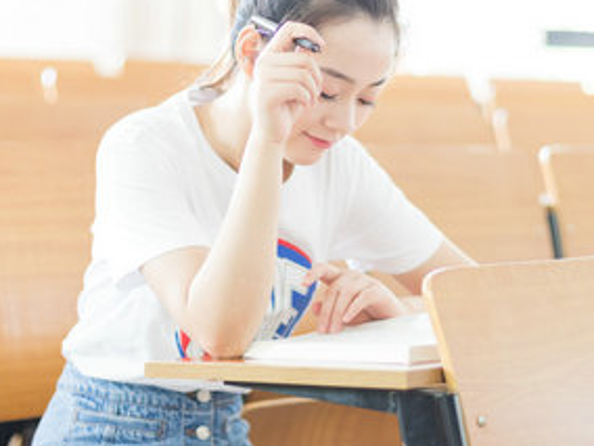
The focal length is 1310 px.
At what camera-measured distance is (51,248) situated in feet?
6.17

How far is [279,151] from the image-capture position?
52.6 inches

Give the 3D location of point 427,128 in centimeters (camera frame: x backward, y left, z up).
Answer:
(-325, -32, 23)

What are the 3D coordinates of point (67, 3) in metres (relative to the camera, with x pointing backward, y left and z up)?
(-6.17, 1.09, 1.04)

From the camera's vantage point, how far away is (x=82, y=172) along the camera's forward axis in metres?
1.98

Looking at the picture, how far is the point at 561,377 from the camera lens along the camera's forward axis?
1188 mm

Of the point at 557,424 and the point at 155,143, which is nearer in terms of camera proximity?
the point at 557,424

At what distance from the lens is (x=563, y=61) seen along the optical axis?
25.5ft

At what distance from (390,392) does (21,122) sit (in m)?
1.53

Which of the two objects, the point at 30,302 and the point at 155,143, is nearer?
the point at 155,143

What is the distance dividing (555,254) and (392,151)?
407 millimetres

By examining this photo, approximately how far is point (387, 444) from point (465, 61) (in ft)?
17.2

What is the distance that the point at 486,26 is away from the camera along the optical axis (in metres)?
7.43

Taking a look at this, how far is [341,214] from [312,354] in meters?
0.54

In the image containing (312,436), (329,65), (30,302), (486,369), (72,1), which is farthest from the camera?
(72,1)

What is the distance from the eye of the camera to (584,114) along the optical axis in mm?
3722

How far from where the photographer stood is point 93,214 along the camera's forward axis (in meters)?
1.94

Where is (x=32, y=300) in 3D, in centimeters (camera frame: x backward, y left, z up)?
(-184, 37, -11)

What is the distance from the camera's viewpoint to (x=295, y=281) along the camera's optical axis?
1507 mm

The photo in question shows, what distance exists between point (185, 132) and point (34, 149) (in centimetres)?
51

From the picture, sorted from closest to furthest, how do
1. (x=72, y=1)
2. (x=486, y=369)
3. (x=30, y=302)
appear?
(x=486, y=369) < (x=30, y=302) < (x=72, y=1)

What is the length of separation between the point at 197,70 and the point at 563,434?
289 centimetres

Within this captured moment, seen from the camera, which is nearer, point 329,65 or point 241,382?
point 241,382
